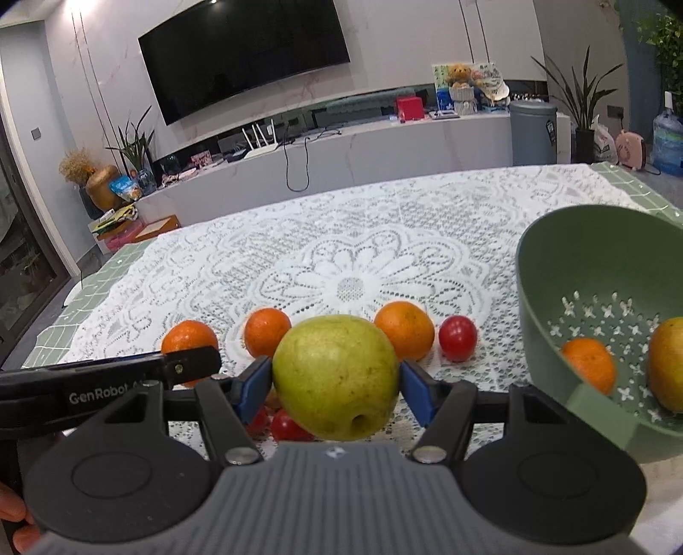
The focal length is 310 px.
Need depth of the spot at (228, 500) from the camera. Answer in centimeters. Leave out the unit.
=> 4.0
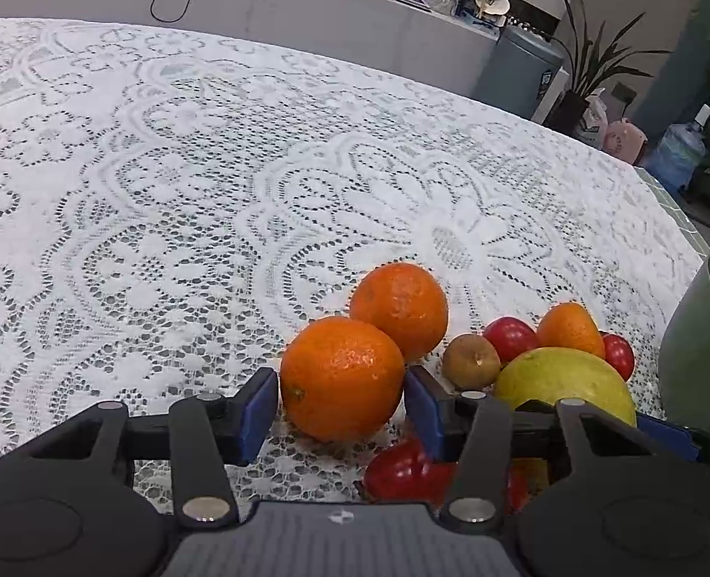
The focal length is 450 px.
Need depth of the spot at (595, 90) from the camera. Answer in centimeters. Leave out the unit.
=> 179.6
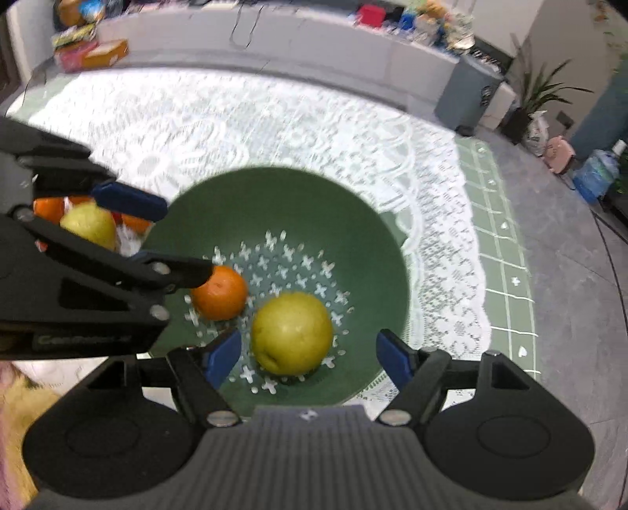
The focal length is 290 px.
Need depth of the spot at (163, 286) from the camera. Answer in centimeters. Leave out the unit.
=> 11.3
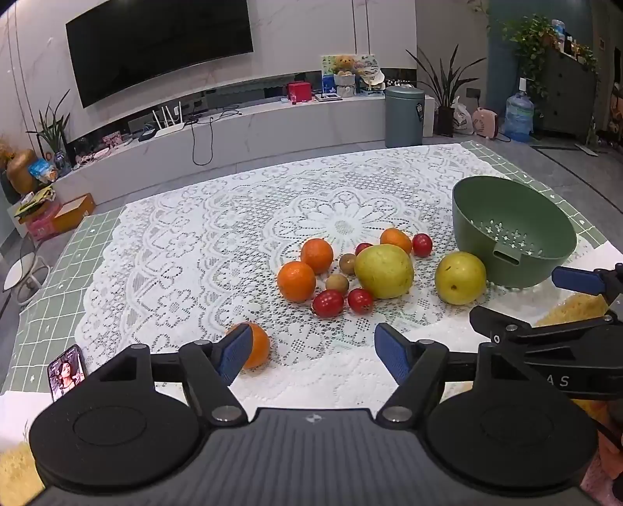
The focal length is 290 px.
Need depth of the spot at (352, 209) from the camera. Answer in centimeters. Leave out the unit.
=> 48.8
